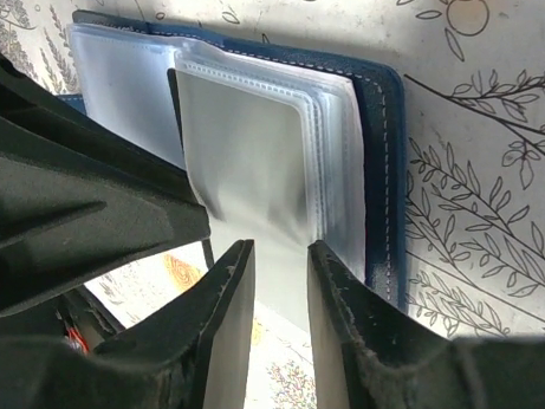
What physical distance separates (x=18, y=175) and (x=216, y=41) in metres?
0.072

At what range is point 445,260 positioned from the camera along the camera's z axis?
0.421ft

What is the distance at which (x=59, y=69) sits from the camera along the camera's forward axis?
0.259 meters

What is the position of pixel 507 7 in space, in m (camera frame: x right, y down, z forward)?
(0.043, -0.036, 0.092)

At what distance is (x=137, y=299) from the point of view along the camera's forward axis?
32.3cm

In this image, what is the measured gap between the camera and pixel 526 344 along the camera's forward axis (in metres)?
0.033

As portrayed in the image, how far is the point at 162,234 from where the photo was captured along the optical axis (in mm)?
172

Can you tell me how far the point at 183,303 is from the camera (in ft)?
0.315

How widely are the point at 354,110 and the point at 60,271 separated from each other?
113 millimetres

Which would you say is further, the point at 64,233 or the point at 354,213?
the point at 64,233

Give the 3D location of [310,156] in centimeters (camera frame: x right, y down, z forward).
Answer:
(1.0, -1.2, 12.9)

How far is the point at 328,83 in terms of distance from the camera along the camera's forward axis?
120 millimetres

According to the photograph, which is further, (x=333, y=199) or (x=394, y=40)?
(x=333, y=199)

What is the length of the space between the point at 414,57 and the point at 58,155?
4.12 inches

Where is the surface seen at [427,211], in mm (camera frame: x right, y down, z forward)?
(38, 2, 126)

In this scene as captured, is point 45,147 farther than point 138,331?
Yes

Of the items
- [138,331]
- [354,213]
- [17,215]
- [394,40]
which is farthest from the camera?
[17,215]

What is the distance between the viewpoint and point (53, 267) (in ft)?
0.567

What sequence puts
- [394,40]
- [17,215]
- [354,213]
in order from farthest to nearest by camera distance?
[17,215]
[354,213]
[394,40]

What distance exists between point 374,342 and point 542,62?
60 mm

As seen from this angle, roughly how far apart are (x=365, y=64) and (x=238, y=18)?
0.046 m

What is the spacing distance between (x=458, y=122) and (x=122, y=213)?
106 millimetres

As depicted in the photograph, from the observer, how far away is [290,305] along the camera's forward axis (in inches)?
6.84
